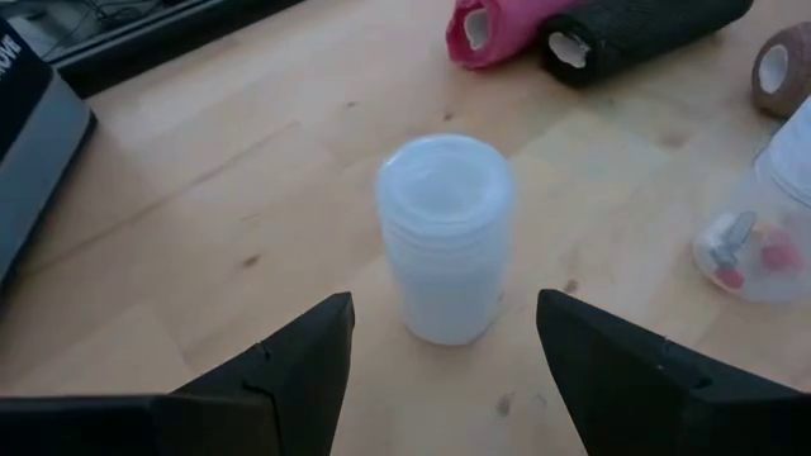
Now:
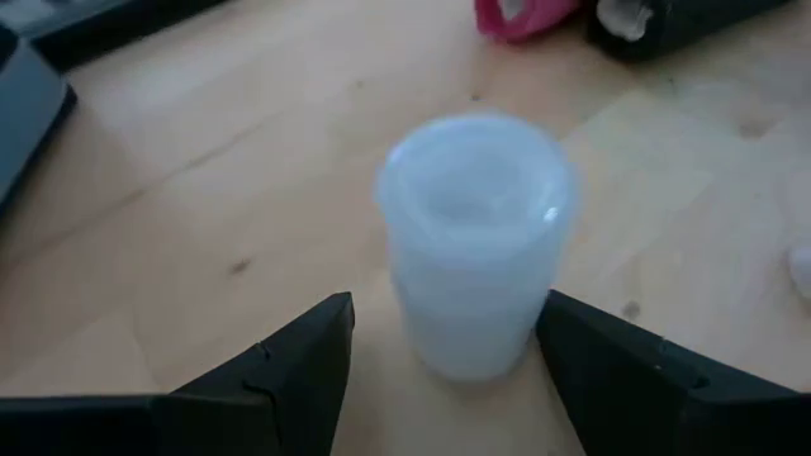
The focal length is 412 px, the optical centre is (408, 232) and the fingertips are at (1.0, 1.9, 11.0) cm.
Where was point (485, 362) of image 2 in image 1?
[460, 327]
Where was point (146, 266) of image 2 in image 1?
[167, 265]
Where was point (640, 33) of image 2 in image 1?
[583, 63]
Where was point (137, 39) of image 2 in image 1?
[150, 69]
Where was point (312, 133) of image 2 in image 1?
[308, 149]
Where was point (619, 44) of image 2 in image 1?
[567, 72]
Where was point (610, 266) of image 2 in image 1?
[556, 253]
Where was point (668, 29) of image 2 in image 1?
[601, 61]
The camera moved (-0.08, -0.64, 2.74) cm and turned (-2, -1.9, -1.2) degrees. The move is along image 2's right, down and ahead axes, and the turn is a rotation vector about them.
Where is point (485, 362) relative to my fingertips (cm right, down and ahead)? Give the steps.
Same point in image 1: (460, 327)
Lens distortion: small
Without the rotation = (460, 327) rotated by (2, 1.9, 1.2) degrees = (472, 314)
Parallax in y = 314 - 362 = -48 px
Pixels from centre = 314 - 232 = 82 px
Depth = (focal length * move down - pixels from centre * move ahead) / parallax = (412 * (-0.64) - 82 * 2.74) / (-48) = (-263.68 - 224.68) / (-48) = -488.36 / (-48) = 10.2 cm
Right of the camera = (x - centre x) * depth / focal length = (485 - 408) * 10.2 / 412 = 1.9 cm
Down from the camera = (y - centre y) * depth / focal length = (362 - 232) * 10.2 / 412 = 3.2 cm
Offset = (right, down, depth) - fingertips = (1.9, 3.2, 10.2) - (1.0, 1.9, 11.0) = (0.9, 1.3, -0.8) cm
Between the fingers? maybe
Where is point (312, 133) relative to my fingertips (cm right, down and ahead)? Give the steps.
Same point in image 1: (308, 149)
Lens distortion: small
Without the rotation = (308, 149) rotated by (2, 1.9, 1.2) degrees = (324, 133)
Parallax in x = 324 - 312 = 12 px
Pixels from centre = 324 - 408 = -84 px
Depth = (focal length * move right - pixels from centre * move ahead) / parallax = (412 * (-0.08) - (-84) * 2.74) / 12 = (-32.96 - (-230.16)) / 12 = 197.2 / 12 = 16.4 cm
Right of the camera = (x - centre x) * depth / focal length = (312 - 408) * 16.4 / 412 = -3.8 cm
Down from the camera = (y - centre y) * depth / focal length = (133 - 232) * 16.4 / 412 = -3.9 cm
Offset = (right, down, depth) - fingertips = (-3.8, -3.9, 16.4) - (1.0, 1.9, 11.0) = (-4.8, -5.8, 5.4) cm
Between the fingers? no
